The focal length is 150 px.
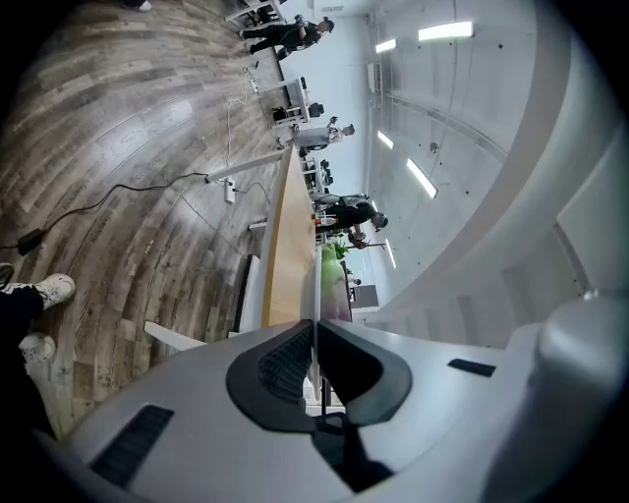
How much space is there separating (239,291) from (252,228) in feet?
2.153

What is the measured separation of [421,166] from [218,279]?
502.7 cm

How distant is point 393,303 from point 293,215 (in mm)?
3185

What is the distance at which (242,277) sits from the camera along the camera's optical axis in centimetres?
129.7

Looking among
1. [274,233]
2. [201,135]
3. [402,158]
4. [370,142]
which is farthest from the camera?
[370,142]

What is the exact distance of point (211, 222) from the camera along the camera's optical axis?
3.238 ft

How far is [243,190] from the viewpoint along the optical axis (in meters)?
1.427

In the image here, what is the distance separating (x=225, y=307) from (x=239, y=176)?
128.1 cm

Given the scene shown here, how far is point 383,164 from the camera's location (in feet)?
18.146

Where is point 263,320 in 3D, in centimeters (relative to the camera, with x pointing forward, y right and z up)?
(33.1, -12.5, -17.2)

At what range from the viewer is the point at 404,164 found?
413.5 centimetres

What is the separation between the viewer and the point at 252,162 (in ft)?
2.801

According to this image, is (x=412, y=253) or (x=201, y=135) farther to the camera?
(x=412, y=253)

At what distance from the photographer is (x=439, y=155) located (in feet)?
7.892

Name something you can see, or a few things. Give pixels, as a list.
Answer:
- eggplant (335, 285)
- plate (313, 285)

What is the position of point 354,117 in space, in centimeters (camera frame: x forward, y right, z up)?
(422.7, 142.2, 484.7)

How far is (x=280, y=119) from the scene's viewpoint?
250.8 cm
